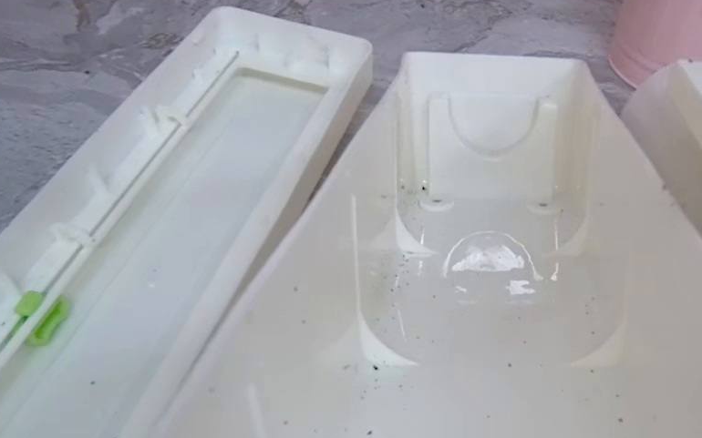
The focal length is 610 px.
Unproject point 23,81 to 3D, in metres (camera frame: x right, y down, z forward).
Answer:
(-0.169, -0.062, 0.405)

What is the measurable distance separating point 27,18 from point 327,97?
0.195m

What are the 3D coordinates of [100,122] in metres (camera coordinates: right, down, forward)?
(-0.124, -0.041, 0.378)

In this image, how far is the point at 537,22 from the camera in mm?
477

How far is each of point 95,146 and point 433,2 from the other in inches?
10.44

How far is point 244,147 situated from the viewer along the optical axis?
1.184 ft

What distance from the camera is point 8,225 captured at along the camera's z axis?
323 mm

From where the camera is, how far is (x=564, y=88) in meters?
0.259

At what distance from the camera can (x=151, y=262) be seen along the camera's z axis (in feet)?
0.993

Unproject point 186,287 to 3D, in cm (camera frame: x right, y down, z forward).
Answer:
(-6.8, 3.1, 29.1)

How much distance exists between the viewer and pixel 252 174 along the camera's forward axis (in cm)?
34.6

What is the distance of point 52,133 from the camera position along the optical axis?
37.2 centimetres

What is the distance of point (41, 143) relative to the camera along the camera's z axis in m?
0.366

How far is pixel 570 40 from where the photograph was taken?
1.512 ft
